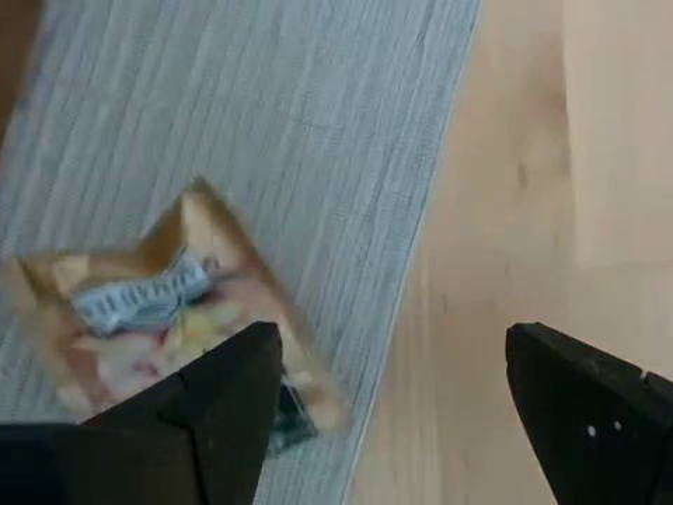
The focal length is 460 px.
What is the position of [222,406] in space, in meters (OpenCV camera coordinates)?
(-0.017, 0.023, 0.068)

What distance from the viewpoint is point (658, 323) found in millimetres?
140

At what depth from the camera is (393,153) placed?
0.134 metres

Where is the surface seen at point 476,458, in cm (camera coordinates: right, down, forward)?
(4.1, 6.1, 13.3)

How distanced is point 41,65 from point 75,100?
1.3 centimetres

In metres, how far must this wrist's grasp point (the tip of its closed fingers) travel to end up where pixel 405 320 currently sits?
0.025

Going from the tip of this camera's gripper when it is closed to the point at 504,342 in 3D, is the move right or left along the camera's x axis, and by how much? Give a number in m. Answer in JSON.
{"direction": "right", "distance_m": 0.037}

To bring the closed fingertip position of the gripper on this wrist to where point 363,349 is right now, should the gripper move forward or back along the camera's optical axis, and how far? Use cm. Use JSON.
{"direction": "forward", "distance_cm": 2.2}

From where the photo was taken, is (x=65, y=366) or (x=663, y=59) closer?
(x=65, y=366)

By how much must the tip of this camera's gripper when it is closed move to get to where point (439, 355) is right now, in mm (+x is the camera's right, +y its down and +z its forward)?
(16, 11, 24)

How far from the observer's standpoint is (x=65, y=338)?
11.5cm

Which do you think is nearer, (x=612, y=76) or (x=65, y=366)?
(x=65, y=366)

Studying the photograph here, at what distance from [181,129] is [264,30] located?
0.038 m

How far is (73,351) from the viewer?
116 millimetres

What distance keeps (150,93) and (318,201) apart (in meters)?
0.056

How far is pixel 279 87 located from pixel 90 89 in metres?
0.052

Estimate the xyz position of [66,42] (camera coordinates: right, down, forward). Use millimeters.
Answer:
(-74, -58, 127)

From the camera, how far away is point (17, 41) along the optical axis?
126mm

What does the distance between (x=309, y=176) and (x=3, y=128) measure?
8.3 cm

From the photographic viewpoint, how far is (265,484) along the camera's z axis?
0.416 feet

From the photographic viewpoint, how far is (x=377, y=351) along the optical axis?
0.431 ft

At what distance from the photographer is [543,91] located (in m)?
0.140

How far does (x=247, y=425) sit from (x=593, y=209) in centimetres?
12.2

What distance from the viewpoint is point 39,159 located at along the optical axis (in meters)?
0.125
